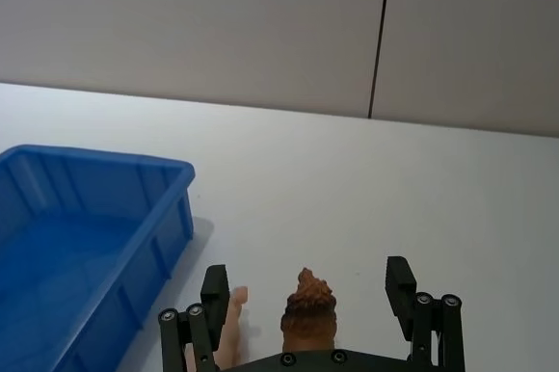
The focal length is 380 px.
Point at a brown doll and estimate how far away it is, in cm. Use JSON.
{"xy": [309, 318], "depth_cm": 20.7}
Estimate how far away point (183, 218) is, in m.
0.332
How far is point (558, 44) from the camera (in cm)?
45.0
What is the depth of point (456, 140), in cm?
50.9
